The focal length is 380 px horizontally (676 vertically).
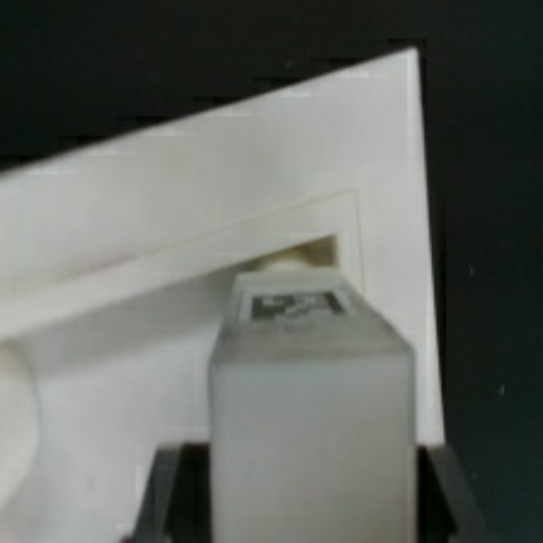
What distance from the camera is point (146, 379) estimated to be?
0.499 ft

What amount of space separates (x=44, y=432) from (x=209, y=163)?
3.86 inches

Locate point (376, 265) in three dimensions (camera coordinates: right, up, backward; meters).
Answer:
(0.032, 0.000, -0.121)

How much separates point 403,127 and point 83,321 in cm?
12.4

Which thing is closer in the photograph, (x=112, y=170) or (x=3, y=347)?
(x=112, y=170)

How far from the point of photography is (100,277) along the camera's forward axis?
0.395ft

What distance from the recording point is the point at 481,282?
0.150m

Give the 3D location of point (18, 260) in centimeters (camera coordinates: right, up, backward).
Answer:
(-8.3, 0.1, -12.5)

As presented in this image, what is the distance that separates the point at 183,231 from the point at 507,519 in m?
0.145

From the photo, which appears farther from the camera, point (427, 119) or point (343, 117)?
point (427, 119)

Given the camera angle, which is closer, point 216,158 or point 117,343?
point 216,158

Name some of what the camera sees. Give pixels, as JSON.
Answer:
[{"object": "leg", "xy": [304, 413]}]

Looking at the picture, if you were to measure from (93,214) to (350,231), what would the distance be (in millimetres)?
81

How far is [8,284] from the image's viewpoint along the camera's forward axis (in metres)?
0.126

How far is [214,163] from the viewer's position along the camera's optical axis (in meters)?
0.119

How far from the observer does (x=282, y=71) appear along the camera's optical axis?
0.472 ft

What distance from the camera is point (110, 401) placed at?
153 millimetres

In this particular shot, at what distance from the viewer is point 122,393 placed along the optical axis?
15.3cm
